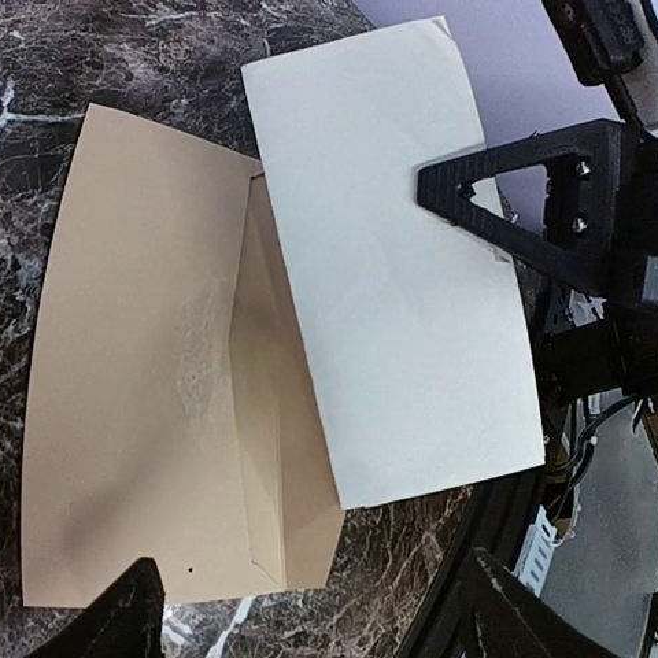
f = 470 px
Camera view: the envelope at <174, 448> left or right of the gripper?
Left
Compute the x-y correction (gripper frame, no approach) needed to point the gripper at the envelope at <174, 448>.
53 millimetres to the left and 28 millimetres down
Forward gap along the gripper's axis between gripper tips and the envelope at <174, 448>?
About 81 millimetres
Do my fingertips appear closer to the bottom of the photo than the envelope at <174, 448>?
Yes
